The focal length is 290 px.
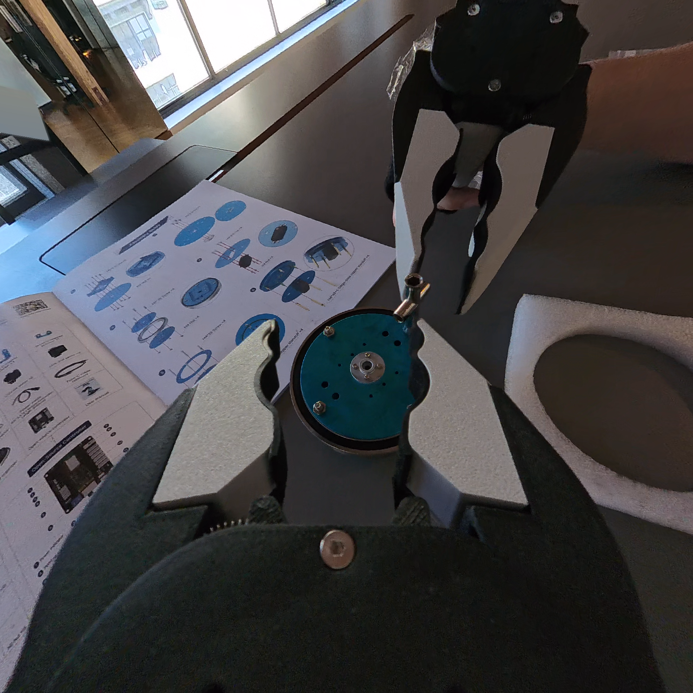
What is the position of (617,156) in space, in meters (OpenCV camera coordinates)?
(0.249, -0.175, 0.267)

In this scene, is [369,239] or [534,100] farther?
[369,239]

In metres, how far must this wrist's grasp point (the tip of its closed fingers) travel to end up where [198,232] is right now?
0.248

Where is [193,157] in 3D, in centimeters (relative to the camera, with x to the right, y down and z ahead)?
(-21.5, -26.6, 40.9)

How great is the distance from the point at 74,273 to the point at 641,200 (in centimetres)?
53.1

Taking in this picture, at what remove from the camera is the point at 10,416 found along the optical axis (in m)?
0.202

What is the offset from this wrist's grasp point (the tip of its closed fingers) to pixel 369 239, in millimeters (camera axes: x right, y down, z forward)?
(22, -83, 112)

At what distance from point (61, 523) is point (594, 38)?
30.06 inches

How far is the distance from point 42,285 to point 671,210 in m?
0.581

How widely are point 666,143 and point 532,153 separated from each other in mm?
163

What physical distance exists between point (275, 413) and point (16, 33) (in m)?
3.319

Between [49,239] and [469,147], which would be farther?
[49,239]

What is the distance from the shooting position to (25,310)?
0.268 meters

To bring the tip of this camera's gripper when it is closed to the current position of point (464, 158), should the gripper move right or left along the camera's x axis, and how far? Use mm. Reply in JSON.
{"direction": "right", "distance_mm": 75}

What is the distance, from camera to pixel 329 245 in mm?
269

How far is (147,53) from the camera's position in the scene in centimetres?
266.8

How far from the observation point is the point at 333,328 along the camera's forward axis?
18.6 cm

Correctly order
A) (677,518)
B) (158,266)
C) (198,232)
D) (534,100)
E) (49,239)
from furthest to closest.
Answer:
1. (49,239)
2. (198,232)
3. (158,266)
4. (534,100)
5. (677,518)

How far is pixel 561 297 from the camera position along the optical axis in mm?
203

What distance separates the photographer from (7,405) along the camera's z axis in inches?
8.16

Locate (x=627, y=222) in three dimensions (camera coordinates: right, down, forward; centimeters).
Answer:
(22.0, -9.7, 22.8)

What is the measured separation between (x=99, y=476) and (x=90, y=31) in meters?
3.217

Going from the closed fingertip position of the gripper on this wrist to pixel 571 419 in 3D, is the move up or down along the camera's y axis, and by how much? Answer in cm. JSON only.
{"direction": "down", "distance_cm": 5.5}

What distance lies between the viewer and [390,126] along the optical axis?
1.204 feet

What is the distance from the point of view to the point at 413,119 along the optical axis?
0.513 feet

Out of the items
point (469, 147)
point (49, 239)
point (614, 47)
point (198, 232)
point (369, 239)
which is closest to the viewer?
point (469, 147)

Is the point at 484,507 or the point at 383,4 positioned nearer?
the point at 484,507
